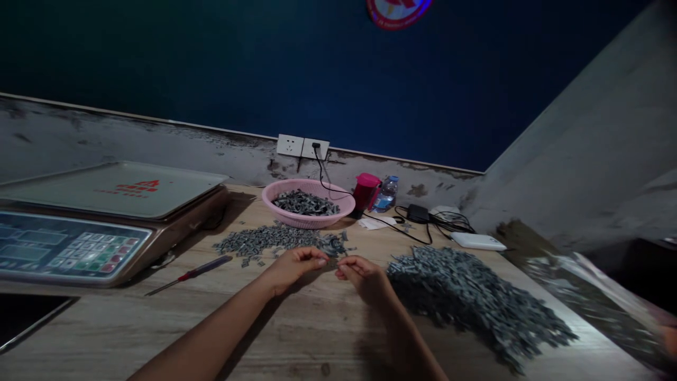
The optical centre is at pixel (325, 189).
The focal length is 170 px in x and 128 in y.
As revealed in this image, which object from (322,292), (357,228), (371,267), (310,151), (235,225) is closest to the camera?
(371,267)

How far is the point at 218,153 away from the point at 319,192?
421 millimetres

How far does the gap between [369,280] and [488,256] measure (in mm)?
514

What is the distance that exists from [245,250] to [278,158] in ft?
1.366

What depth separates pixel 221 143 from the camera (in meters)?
0.593

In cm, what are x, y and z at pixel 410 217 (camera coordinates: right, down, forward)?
(32.8, 14.1, 64.1)

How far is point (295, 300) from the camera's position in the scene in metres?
0.301

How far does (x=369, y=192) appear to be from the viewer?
2.024ft

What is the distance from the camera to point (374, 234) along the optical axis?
526 millimetres

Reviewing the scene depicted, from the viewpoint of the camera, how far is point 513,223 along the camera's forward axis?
0.714 metres

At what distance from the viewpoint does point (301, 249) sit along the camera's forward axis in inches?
12.15

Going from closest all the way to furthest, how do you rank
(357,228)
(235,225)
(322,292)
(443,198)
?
(322,292)
(235,225)
(357,228)
(443,198)

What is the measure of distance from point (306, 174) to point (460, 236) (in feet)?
2.042

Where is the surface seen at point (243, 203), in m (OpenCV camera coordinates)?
(-0.281, 0.064, 0.570)

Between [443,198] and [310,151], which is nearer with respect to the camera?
[310,151]

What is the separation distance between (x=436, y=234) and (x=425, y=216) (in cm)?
8.9

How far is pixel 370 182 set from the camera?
56.2 cm

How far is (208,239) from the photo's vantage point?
1.334 feet

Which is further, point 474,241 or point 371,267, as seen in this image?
point 474,241

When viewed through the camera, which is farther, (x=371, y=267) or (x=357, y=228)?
(x=357, y=228)

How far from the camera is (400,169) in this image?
643mm

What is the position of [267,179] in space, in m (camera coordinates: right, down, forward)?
(-0.239, -0.052, 0.683)

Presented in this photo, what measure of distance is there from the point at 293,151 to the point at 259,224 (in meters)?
0.346
